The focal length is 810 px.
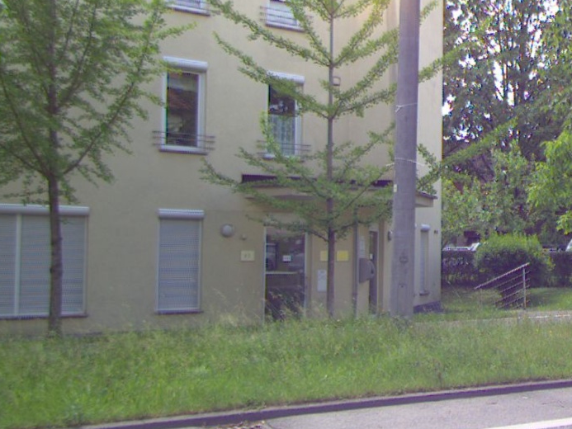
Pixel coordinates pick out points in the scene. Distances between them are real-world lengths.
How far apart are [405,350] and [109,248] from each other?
30.9ft

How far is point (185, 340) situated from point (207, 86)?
30.9ft

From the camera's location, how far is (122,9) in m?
16.2

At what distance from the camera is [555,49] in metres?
11.9

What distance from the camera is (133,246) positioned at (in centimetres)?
1768

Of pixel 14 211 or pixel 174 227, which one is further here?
pixel 174 227

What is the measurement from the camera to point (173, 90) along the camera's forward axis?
2048 cm

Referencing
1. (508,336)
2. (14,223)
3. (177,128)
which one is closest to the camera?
(508,336)

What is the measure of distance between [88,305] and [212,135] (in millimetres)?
4161

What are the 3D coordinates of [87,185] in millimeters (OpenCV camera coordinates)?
(-3753, -554, 17361)

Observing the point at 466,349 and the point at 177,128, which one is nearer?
the point at 466,349

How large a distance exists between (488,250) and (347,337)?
48.9 feet

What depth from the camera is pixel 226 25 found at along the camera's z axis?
18.5 meters

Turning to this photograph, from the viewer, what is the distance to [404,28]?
11095 millimetres

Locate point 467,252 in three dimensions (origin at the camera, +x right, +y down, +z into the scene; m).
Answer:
(6.84, 1.36, 30.26)

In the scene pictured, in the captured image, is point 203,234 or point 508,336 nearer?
point 508,336

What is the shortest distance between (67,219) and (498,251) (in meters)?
12.5

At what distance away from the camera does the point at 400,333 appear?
10423 millimetres

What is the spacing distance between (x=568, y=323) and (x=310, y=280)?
28.3ft

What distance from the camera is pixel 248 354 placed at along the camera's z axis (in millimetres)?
9145

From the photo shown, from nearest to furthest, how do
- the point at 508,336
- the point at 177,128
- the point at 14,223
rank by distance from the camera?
the point at 508,336 < the point at 14,223 < the point at 177,128

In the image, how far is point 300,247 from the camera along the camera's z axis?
19244 millimetres

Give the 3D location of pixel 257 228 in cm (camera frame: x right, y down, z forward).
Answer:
(-55, 28, 1874)
